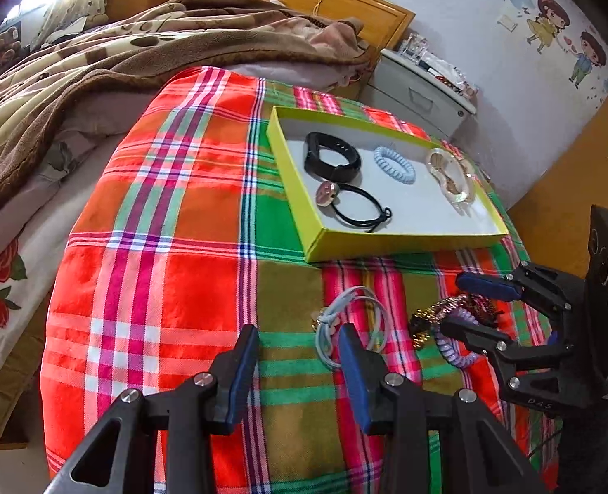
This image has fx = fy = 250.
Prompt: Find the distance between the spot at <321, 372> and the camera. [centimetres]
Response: ~12.6 centimetres.

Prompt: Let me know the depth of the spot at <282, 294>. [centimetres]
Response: ~14.3 centimetres.

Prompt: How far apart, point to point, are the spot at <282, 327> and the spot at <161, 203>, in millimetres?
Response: ~112 millimetres.

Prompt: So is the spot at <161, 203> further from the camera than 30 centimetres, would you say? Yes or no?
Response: No.

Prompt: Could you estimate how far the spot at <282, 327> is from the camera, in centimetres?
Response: ~13.3 centimetres.

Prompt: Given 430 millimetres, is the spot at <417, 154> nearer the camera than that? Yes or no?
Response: Yes.

